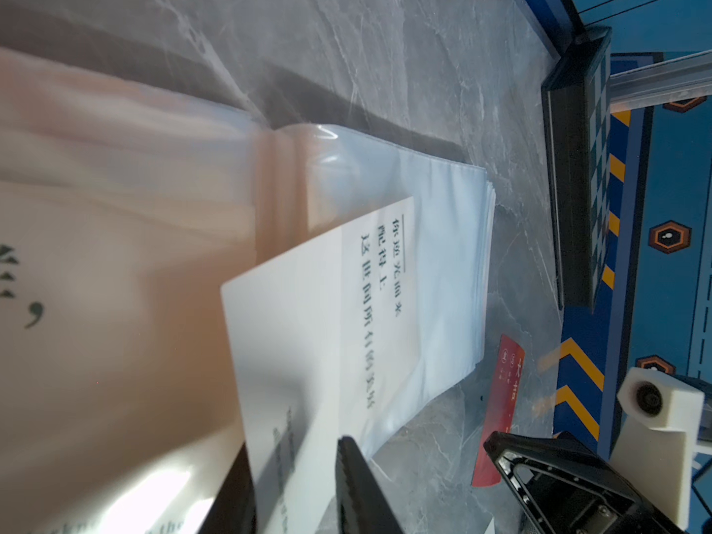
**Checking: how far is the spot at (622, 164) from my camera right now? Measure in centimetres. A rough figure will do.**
63 centimetres

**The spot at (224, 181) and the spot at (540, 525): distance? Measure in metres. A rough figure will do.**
0.30 metres

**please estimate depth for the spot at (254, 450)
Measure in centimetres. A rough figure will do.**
8 centimetres

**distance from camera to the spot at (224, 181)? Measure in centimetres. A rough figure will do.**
10 centimetres

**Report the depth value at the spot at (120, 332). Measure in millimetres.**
78 millimetres

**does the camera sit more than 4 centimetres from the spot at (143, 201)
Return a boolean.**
true

